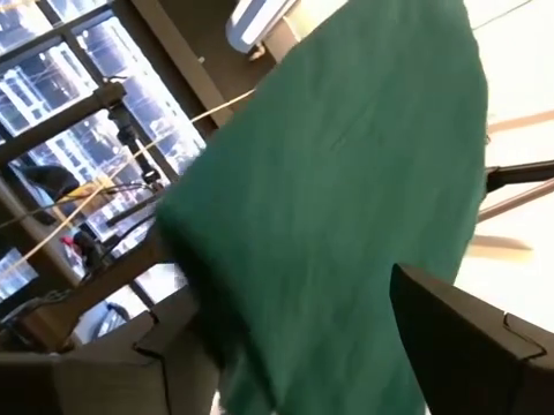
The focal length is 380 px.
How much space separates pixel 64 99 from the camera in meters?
3.018

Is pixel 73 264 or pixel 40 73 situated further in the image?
pixel 40 73

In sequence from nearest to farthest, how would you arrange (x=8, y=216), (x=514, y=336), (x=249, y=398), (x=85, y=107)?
(x=514, y=336), (x=249, y=398), (x=8, y=216), (x=85, y=107)

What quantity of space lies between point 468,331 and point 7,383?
0.227 feet

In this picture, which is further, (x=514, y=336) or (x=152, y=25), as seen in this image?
(x=152, y=25)

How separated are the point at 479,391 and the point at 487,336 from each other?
11mm

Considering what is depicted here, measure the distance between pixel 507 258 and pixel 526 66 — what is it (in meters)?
1.562

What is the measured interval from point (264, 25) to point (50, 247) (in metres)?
2.010

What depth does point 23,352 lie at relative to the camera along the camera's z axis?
22.39 inches

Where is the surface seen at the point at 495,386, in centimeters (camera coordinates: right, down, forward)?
(3.6, 2.9, 6.1)

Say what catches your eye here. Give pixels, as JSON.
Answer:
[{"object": "cloth", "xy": [346, 208]}]

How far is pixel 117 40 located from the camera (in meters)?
3.184

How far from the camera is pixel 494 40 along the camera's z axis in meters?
2.328

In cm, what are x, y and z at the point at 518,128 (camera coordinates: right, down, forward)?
(164.8, -53.9, 256.2)

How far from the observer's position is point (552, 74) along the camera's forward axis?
227.6cm

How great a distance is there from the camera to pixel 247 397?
9.1 centimetres

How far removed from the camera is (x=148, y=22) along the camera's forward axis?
323.5cm

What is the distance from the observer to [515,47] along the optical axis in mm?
2287
